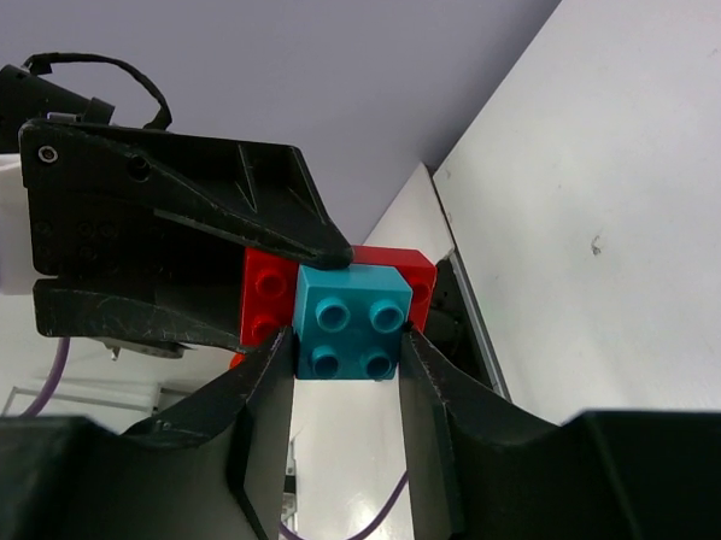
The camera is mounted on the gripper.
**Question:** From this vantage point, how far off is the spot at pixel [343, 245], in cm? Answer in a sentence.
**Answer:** Seen from the camera, the spot at pixel [343, 245] lies at a depth of 14.4 cm.

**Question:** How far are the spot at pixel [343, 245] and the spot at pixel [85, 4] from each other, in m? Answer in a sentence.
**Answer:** As the crow flies, the spot at pixel [343, 245] to the spot at pixel [85, 4] is 0.536 m.

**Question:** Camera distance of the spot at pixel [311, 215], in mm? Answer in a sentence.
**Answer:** The range from the camera to the spot at pixel [311, 215] is 166 mm.

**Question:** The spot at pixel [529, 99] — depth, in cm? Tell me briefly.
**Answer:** The spot at pixel [529, 99] sits 52.8 cm from the camera.

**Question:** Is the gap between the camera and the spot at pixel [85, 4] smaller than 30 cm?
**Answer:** No

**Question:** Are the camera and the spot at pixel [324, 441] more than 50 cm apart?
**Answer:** Yes

